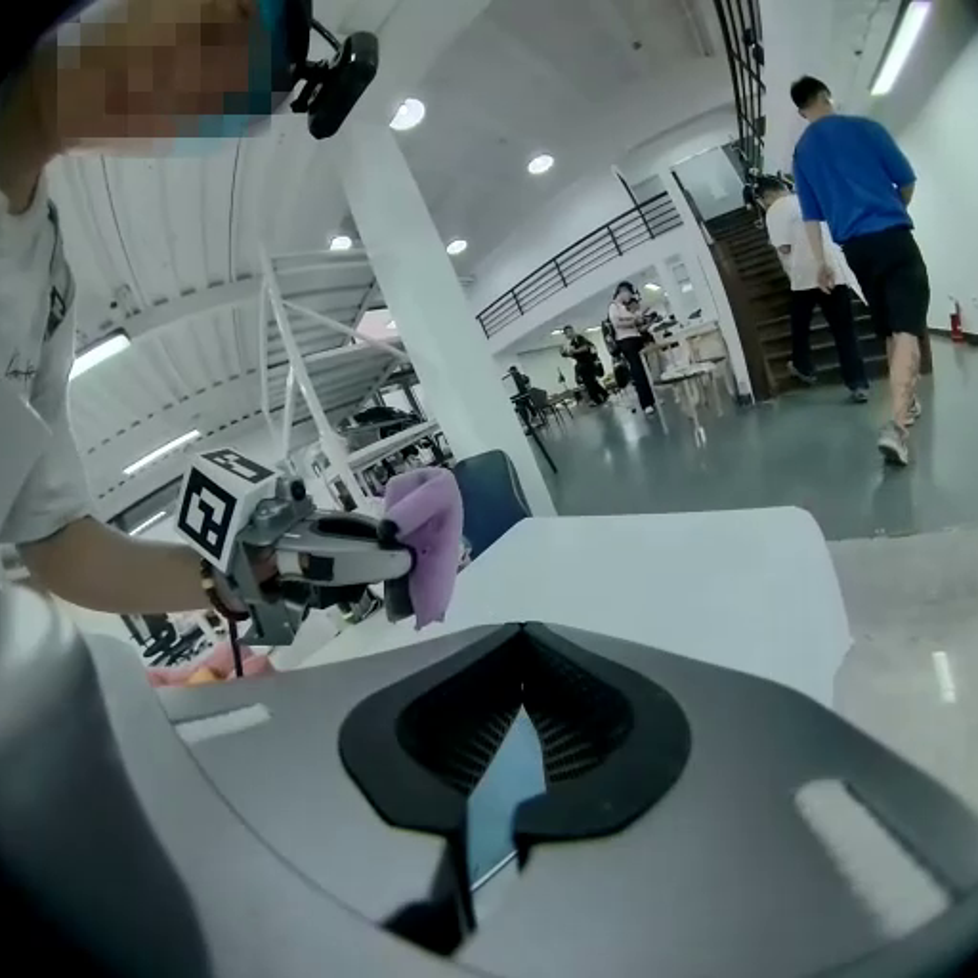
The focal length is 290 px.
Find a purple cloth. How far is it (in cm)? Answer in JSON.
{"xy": [425, 505], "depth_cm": 20.2}
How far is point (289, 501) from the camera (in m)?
0.201
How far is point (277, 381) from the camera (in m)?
1.619
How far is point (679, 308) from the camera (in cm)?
471.8
